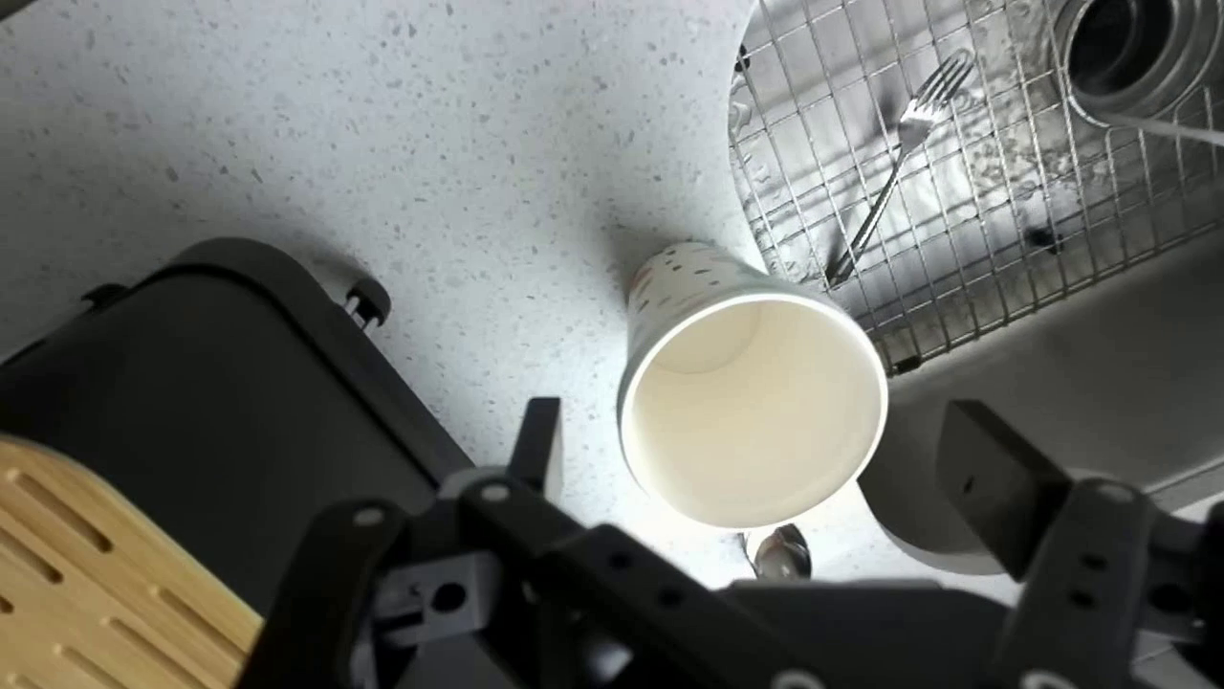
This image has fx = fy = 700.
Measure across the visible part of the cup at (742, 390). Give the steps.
Physical size ~ 8.9 cm
Edge pixels: (685, 516), (791, 283)
Apparent size = sqrt((791 - 685)**2 + (516 - 283)**2) = 256 px
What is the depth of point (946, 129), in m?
0.547
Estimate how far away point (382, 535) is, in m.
0.103
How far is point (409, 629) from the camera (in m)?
0.112
